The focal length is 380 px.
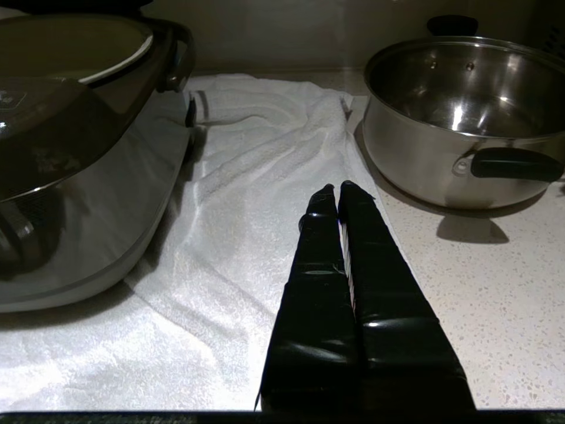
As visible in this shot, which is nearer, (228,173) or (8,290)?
(8,290)

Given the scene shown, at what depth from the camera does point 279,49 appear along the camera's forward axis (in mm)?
609

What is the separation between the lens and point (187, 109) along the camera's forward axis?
1.488ft

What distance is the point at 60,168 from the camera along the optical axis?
0.249m

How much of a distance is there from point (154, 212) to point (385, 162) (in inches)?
9.72

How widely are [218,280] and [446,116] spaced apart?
14.55 inches

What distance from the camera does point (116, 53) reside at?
1.450 ft

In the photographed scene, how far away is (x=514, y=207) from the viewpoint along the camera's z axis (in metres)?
0.404

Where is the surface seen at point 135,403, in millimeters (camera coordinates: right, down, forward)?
(-110, 143, 290)

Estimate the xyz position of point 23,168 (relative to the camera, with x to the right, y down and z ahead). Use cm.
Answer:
(-15.3, -2.6, 23.7)

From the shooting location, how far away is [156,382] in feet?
0.991

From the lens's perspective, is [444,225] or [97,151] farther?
[444,225]

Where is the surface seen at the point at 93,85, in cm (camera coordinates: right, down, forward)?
(-15.4, -10.4, 32.3)

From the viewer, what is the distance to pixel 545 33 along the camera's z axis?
1.586ft

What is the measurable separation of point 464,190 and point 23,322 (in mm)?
428

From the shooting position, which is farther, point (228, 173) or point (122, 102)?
point (228, 173)

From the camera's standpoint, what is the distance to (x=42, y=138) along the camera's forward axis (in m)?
0.237

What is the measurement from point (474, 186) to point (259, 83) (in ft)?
1.209

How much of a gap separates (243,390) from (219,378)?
0.073ft

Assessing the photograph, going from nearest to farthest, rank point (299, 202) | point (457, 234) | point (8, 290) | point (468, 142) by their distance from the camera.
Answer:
point (8, 290) < point (468, 142) < point (457, 234) < point (299, 202)

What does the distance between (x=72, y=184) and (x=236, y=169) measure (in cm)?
23.2

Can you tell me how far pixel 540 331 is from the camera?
305 mm

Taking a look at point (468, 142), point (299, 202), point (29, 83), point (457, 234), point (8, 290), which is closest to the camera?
point (29, 83)
